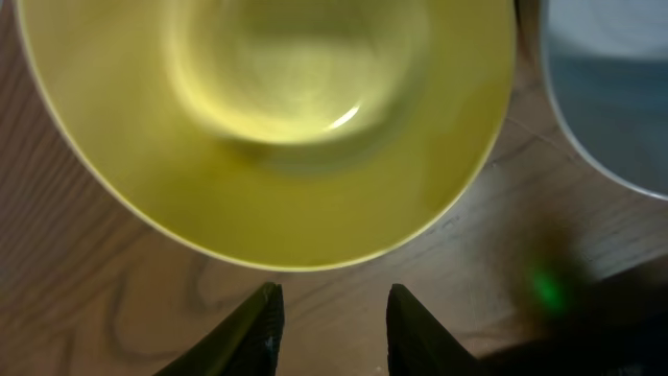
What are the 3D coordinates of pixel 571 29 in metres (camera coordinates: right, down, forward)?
(0.078, -0.051, 0.108)

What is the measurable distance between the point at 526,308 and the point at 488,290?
2.6 cm

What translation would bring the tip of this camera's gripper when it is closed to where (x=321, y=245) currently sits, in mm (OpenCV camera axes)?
(-3, -15, 18)

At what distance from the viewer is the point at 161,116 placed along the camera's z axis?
0.125 m

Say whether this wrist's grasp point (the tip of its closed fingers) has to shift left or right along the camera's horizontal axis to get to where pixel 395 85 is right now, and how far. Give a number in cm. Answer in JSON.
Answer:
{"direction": "right", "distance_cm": 2.4}

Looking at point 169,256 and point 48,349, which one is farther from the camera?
point 48,349

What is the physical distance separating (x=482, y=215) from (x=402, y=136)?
0.195ft

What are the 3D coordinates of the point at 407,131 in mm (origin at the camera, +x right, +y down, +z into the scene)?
(28, -20, 125)

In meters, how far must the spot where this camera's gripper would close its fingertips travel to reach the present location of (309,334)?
0.136

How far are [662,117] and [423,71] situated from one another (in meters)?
0.081

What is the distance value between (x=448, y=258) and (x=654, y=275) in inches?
3.83

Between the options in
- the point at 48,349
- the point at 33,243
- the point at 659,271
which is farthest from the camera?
the point at 48,349

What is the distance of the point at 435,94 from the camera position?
0.117 metres

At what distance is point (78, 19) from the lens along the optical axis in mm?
97

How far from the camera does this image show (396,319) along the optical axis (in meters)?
0.083

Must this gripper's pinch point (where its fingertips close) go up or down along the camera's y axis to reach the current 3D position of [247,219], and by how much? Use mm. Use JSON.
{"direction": "up", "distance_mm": 23}

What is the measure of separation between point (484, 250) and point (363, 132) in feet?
0.283

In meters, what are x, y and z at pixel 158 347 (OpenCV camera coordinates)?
(-0.125, 0.116, 0.243)

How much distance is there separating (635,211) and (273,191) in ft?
0.502

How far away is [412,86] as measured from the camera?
0.401 ft

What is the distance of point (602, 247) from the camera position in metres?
0.155

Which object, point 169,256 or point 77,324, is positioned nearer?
point 169,256

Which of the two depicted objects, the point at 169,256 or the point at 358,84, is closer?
the point at 358,84

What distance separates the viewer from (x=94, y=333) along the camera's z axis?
242 millimetres

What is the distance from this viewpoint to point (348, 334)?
0.212 m

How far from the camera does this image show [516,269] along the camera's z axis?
16.8 centimetres

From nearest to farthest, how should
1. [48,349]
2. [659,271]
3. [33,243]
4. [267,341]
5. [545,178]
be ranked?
[267,341]
[545,178]
[659,271]
[33,243]
[48,349]
